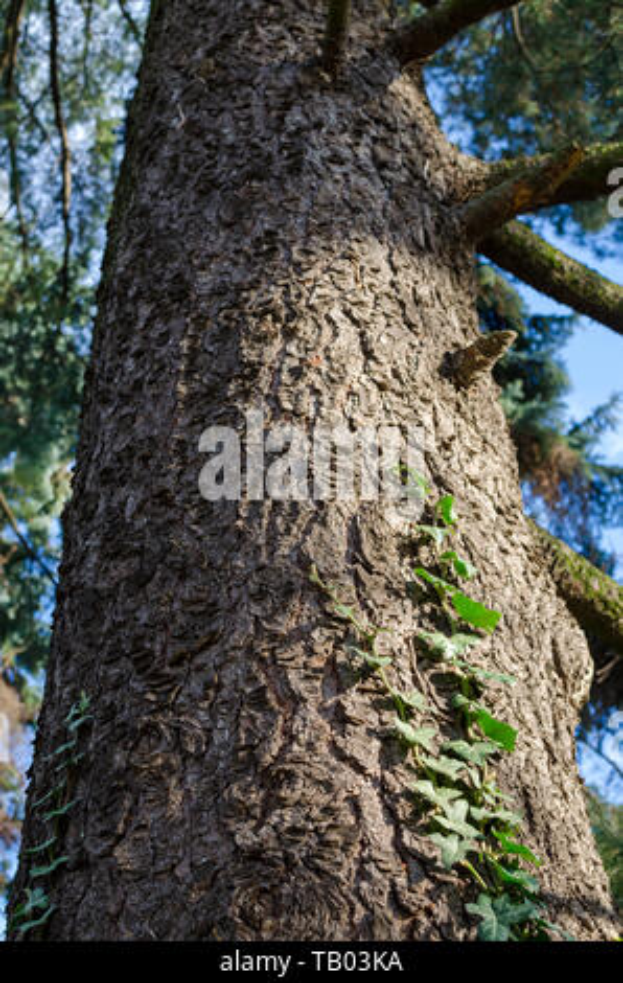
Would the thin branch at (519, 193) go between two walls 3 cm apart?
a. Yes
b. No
b. No
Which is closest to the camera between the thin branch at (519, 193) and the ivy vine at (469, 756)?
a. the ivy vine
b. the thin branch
a. the ivy vine
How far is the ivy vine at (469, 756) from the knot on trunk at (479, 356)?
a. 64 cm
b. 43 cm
a. 64 cm
